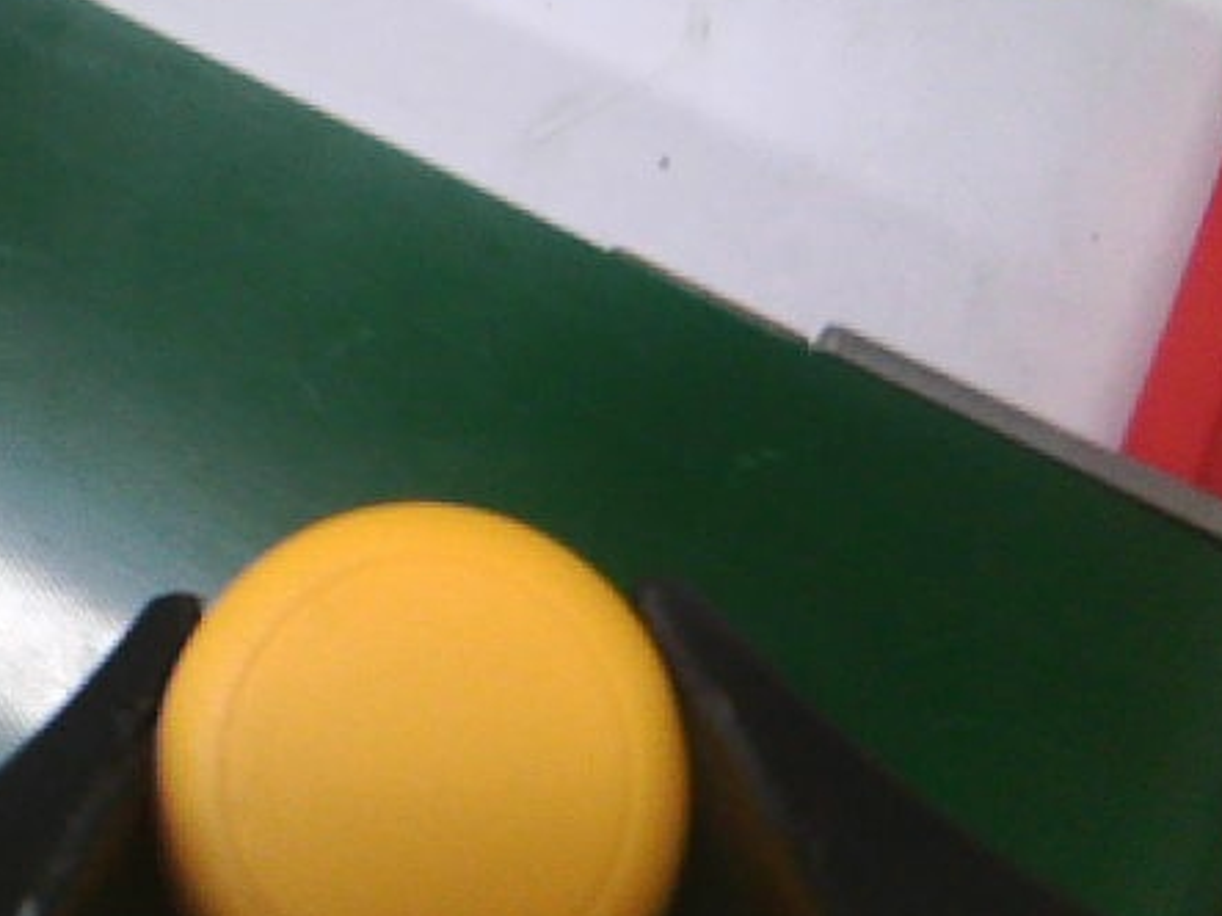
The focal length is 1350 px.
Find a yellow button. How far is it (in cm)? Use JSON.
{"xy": [423, 776], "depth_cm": 8.5}
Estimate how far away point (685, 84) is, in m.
0.29
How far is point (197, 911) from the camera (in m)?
0.09
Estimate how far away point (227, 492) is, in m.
0.19
